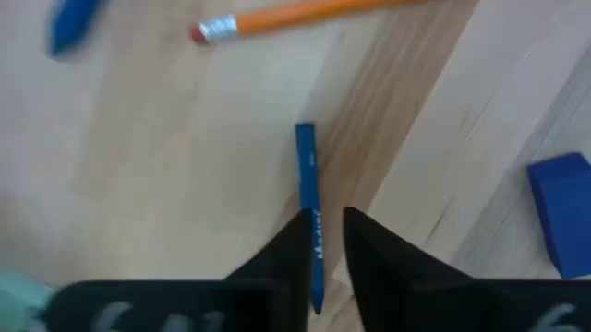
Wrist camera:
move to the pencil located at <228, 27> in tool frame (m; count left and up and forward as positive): (+0.04, +0.07, +0.03)
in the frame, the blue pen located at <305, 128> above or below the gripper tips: above
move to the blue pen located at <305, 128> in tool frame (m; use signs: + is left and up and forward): (+0.01, +0.03, +0.03)
